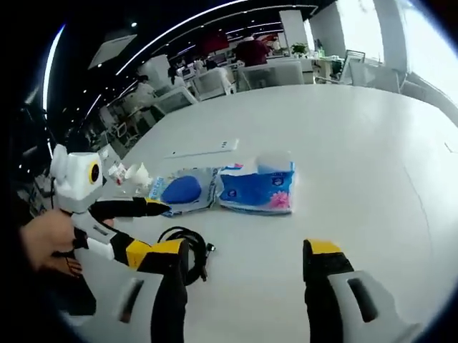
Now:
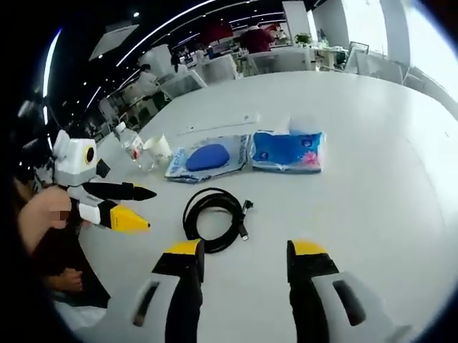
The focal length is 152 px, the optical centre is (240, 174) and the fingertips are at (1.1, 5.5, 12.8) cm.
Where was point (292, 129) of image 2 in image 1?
[261, 167]
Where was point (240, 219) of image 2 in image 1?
[204, 260]
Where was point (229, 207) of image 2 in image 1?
[194, 247]
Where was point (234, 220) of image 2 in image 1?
[196, 260]
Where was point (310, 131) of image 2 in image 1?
[281, 169]
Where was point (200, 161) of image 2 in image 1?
[173, 194]
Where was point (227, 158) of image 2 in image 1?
[198, 194]
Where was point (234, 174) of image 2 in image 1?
[203, 211]
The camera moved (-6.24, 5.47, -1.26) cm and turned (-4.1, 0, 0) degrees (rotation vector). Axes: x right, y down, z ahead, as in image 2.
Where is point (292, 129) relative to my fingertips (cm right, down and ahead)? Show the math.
Same point in image 1: (261, 167)
Lens distortion: too large to triangulate
Depth ≈ 26.5 cm
Right of the camera ≈ 9.8 cm
Down from the camera ≈ -8.5 cm
From the fingertips = (right, down, depth) − fingertips = (9.8, -8.5, 26.5) − (1.1, 5.5, 12.8) = (8.7, -14.0, 13.7) cm
Between the fingers? no
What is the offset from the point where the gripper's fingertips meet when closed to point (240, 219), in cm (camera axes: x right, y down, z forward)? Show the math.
Same point in image 1: (204, 260)
Lens distortion: too large to triangulate
Depth ≈ 23.5 cm
Right of the camera ≈ 0.0 cm
Down from the camera ≈ 7.3 cm
From the fingertips = (right, down, depth) − fingertips = (0.0, 7.3, 23.5) − (1.1, 5.5, 12.8) = (-1.1, 1.8, 10.7) cm
Between the fingers? no
